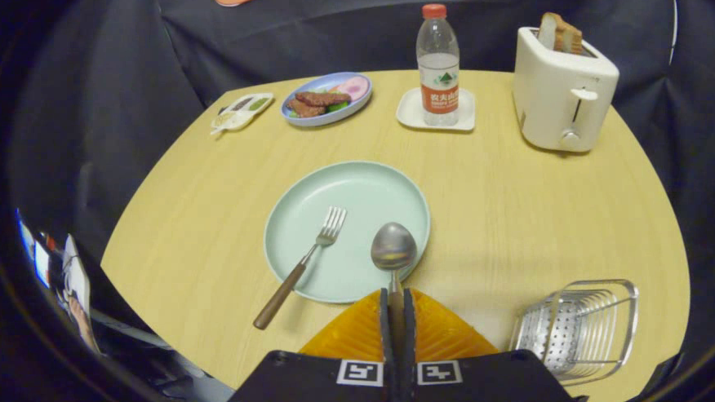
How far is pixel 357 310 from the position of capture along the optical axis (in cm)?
12.0

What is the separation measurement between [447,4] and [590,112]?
521 millimetres

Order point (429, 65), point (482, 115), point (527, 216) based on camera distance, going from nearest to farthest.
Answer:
1. point (527, 216)
2. point (429, 65)
3. point (482, 115)

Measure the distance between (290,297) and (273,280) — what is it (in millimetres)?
38

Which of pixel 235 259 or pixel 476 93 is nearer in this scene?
pixel 235 259

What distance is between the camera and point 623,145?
265mm

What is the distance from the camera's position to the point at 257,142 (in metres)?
0.53

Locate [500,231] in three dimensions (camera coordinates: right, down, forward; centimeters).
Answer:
(16.5, 4.5, 27.3)

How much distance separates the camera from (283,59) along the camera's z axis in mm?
737

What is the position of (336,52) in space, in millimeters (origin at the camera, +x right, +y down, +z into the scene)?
(-83, -510, 678)

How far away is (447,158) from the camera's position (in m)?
0.36

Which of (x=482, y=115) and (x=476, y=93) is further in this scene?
(x=476, y=93)

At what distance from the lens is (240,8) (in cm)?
58.2

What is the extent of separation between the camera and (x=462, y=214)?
30.4 centimetres

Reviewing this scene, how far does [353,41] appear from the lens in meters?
0.63

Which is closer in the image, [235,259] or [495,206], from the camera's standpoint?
[495,206]

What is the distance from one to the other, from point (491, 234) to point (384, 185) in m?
0.16

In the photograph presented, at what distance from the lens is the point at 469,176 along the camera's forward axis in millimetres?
335

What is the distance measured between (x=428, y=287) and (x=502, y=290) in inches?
3.13

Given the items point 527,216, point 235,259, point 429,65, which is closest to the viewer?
point 527,216

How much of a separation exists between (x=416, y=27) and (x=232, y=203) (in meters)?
0.66

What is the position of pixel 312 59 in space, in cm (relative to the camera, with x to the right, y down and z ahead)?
(-16.5, -50.8, 71.6)

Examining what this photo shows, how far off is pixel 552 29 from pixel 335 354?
18.82 inches
